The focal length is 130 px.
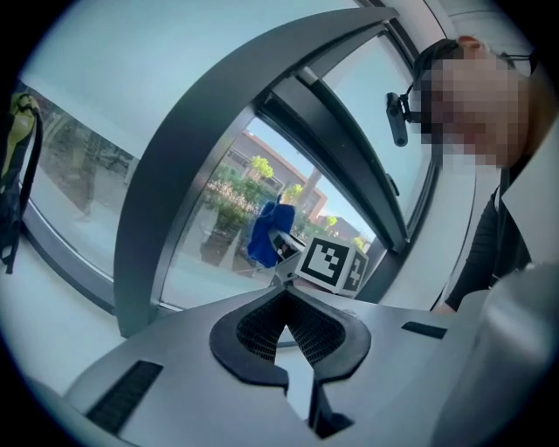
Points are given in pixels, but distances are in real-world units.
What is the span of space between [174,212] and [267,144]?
0.831ft

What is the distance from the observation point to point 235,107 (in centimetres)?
12.8

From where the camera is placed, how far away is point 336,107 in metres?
0.209

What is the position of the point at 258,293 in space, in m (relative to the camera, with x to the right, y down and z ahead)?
(-0.018, 0.054, 0.091)

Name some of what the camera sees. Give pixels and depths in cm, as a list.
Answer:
- blue cloth (264, 233): 28.1 cm

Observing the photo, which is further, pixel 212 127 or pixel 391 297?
pixel 391 297

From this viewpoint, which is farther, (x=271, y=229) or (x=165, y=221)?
(x=271, y=229)

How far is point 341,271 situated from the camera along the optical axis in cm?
14.3

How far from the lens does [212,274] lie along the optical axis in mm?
349

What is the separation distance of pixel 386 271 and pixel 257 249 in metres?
0.752

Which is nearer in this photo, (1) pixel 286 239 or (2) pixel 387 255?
(1) pixel 286 239

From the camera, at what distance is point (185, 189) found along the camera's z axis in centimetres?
13.9

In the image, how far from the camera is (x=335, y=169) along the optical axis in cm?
32.2

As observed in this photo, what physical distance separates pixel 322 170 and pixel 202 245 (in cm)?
38.2

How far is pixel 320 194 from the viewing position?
0.402 m

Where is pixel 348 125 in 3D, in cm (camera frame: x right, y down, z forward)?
(14.4, -21.4, 23.4)

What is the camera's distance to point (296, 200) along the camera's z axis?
384mm

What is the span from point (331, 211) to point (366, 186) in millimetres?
153
